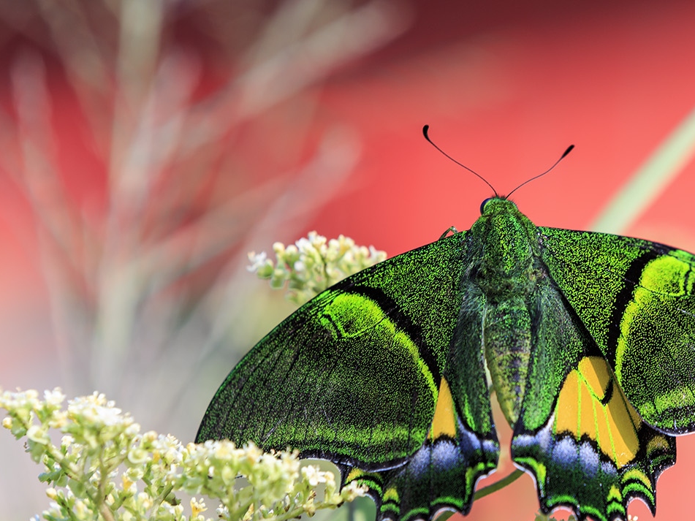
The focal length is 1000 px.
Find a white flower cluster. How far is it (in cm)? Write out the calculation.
Location: (313, 264)
Opposite edges: (250, 270), (384, 253)
Span in pixels = sqrt((384 - 250)**2 + (270 - 253)**2) = 135 px
True span ~ 2.0 cm
Distance from the camera = focal length * true span / span in pixels = 1000 * 2.0 / 135 = 14.8 cm
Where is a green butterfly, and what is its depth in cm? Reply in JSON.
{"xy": [521, 346], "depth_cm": 14.7}
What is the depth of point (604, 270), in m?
0.16
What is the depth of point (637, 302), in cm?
15.1
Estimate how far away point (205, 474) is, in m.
0.12
